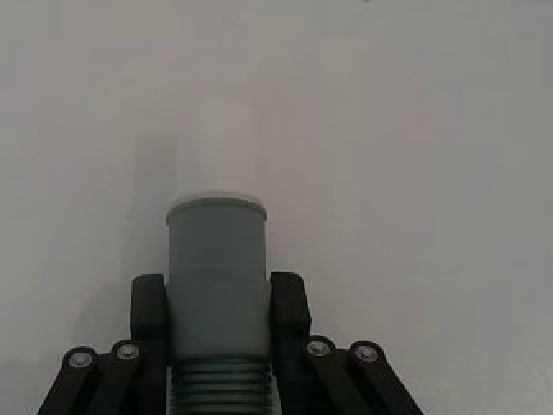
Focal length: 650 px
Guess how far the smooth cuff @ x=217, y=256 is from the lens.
167 mm
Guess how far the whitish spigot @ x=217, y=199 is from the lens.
170 mm
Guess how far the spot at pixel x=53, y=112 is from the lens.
218 mm
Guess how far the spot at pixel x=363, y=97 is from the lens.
230 mm
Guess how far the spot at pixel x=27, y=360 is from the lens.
184 mm
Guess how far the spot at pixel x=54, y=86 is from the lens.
222 mm
